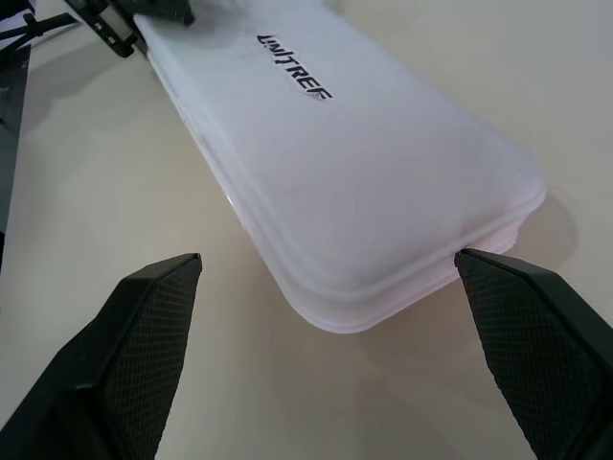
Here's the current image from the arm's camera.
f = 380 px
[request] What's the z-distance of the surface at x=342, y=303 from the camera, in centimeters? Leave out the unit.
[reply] 9.7
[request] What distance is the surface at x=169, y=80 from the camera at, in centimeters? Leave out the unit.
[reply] 17.9
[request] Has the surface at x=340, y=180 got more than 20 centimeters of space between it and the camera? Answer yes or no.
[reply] No.
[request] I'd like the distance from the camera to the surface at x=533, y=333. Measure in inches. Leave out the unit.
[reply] 2.7
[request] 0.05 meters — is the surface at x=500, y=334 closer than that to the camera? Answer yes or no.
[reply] No.
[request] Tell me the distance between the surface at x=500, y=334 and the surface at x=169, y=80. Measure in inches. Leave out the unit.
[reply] 6.8
